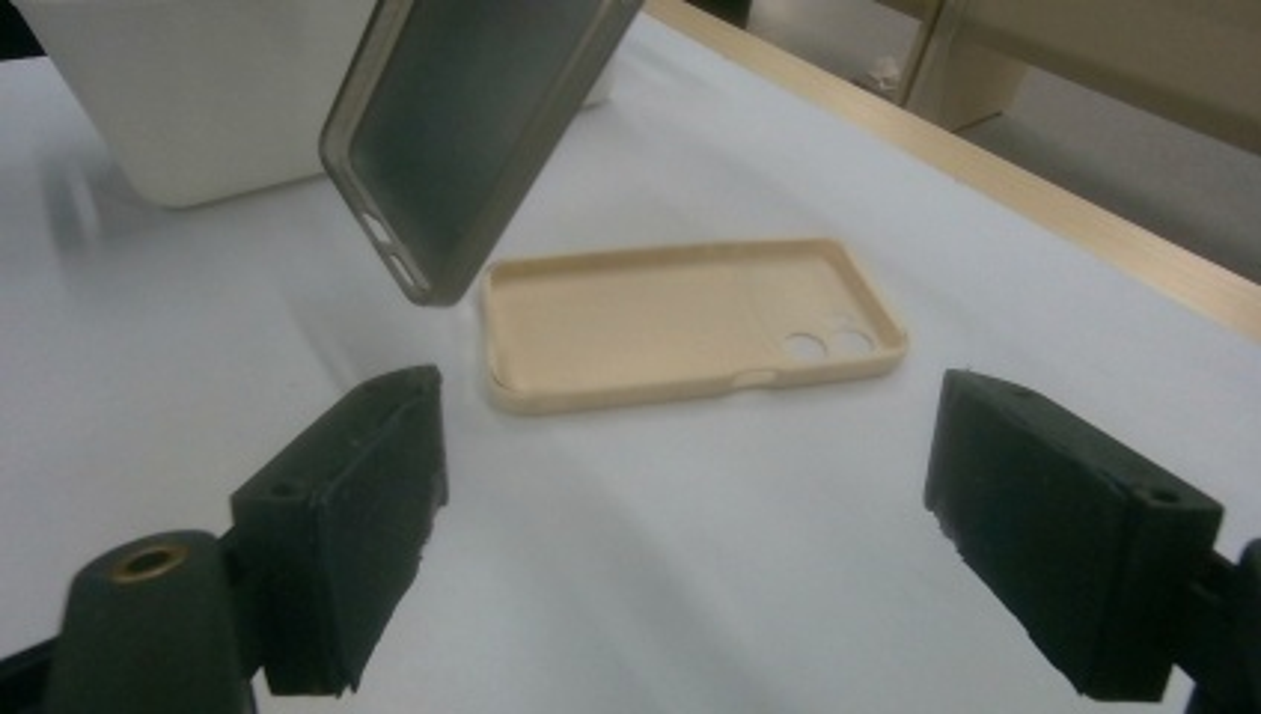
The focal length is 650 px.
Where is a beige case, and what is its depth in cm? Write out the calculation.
Location: (691, 319)
Opposite edges: (484, 341), (881, 302)
Size in the image = √((881 - 484)² + (341 - 302)²) = 399 px
True size ≈ 16.9 cm
Distance from the camera = focal length × true size / size in the image = 650 × 16.9 / 399 = 27.5 cm
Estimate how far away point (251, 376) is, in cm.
23.9
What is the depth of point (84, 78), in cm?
25.5
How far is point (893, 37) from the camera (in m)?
2.308
